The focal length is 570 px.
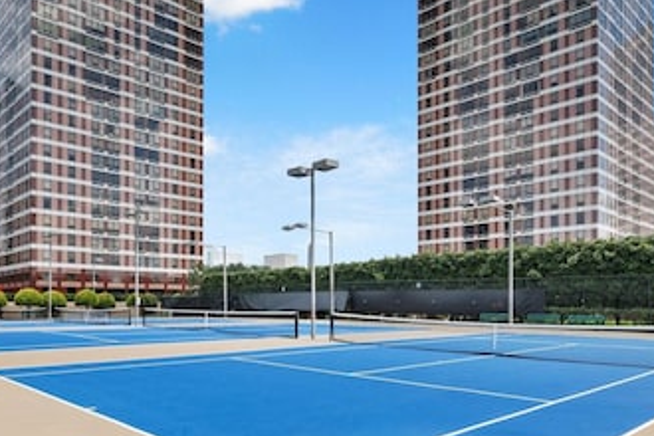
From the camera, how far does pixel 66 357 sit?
1734 centimetres

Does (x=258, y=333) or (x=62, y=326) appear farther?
(x=62, y=326)

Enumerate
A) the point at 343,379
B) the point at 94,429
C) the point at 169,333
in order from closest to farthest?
1. the point at 94,429
2. the point at 343,379
3. the point at 169,333

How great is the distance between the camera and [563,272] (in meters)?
42.9

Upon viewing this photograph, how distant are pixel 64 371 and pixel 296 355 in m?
7.39

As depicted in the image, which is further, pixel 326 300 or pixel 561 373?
pixel 326 300

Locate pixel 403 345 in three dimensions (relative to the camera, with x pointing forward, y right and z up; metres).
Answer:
(22.69, 3.00, -5.19)

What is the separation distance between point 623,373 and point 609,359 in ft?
12.7

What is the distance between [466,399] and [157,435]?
583 centimetres

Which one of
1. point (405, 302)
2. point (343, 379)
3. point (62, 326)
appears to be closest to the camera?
point (343, 379)

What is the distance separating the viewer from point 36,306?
5449 centimetres

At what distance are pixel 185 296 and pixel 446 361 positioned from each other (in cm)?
5819

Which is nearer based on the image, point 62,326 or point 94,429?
point 94,429

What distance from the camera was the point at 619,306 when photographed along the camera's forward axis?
3902 cm

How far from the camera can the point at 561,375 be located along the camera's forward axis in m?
14.3

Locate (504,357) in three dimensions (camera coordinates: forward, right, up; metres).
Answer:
(18.52, 5.68, -4.59)

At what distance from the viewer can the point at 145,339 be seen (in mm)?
25172

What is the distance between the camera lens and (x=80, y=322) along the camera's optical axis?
4516 centimetres

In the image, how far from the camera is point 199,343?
75.6 ft

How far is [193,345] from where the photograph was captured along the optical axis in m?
22.0

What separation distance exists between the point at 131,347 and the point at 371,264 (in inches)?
1477

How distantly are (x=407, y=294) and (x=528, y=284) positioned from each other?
11.3 metres

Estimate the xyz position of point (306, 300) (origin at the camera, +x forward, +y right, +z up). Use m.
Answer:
(59.09, -2.27, -8.78)
